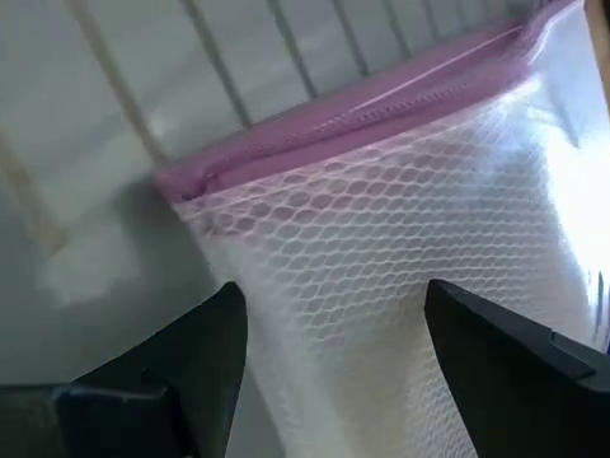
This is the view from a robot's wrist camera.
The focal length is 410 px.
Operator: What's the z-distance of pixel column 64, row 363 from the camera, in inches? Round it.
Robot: Roughly 4in.
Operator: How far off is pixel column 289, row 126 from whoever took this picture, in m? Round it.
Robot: 0.13m or so.
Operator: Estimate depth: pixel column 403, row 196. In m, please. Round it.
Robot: Pixel column 403, row 196 sits about 0.14m away.
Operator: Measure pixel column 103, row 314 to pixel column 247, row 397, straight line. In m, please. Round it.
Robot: I'd say 0.05m.
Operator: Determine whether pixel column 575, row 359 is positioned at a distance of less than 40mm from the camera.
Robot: no
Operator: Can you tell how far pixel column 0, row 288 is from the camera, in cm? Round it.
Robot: Roughly 9cm from the viewpoint.
